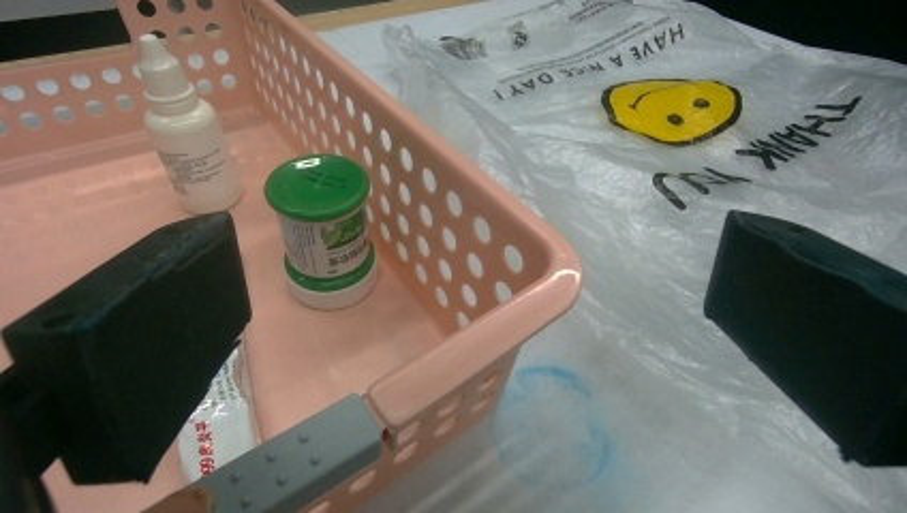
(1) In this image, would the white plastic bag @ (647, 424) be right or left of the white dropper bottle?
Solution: Right
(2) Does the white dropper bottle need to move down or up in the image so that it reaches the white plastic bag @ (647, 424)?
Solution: Down
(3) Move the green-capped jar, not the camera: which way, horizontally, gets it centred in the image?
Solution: Right
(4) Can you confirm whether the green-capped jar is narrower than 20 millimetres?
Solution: No
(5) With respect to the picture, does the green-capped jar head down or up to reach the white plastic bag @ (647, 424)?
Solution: Down
